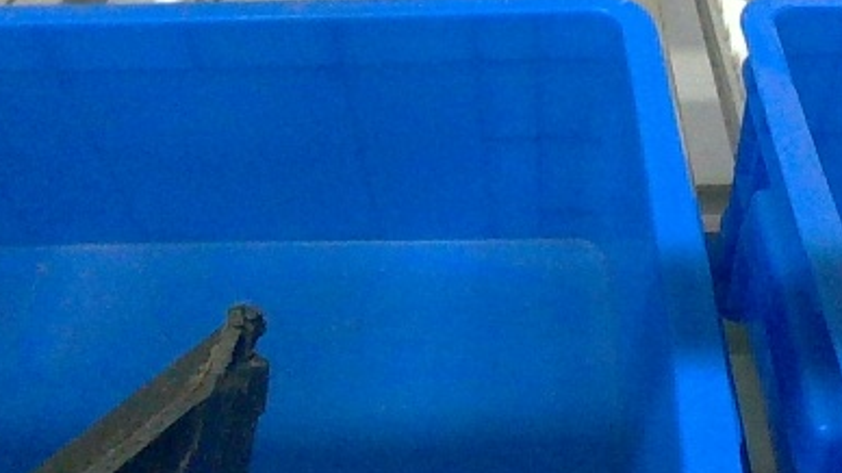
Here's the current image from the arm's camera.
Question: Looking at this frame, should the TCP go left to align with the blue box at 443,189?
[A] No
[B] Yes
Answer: B

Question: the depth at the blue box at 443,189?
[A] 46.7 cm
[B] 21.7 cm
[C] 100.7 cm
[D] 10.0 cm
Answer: A

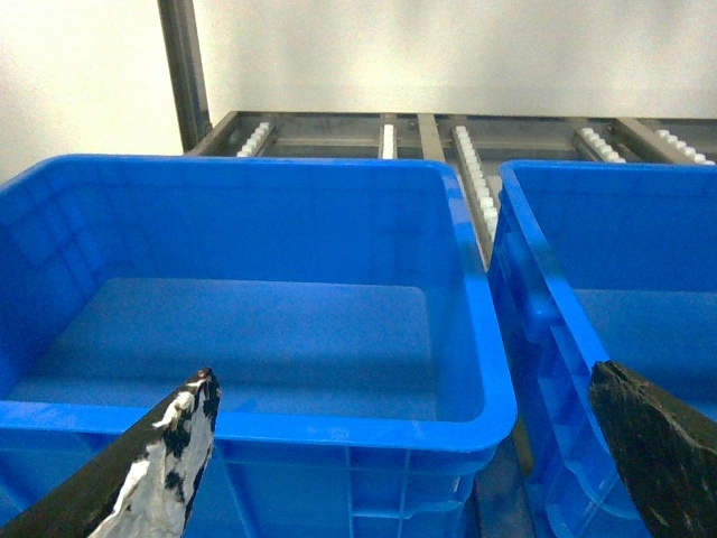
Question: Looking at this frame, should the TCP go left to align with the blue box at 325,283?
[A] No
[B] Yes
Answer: B

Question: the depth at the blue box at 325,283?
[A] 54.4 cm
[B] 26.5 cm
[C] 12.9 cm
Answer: A

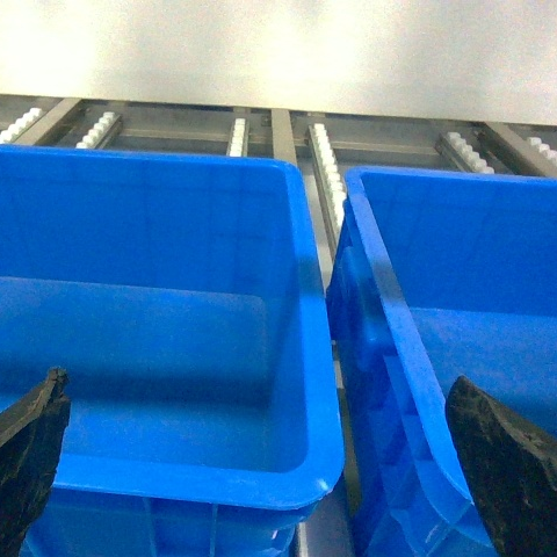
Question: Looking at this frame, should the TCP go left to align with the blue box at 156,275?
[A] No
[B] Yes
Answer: B

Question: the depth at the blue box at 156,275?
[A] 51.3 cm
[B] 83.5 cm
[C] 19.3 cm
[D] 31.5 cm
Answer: A

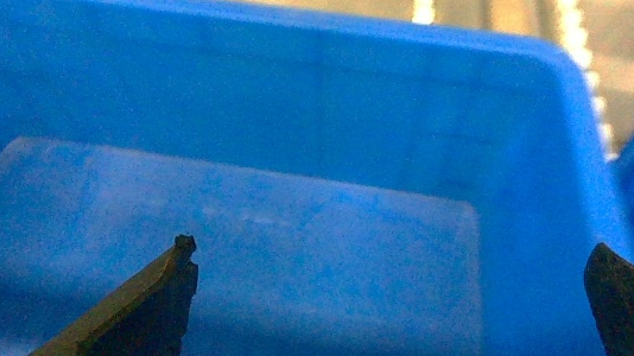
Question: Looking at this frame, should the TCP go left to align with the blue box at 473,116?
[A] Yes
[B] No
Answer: B

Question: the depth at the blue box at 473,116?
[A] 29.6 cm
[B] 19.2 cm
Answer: A

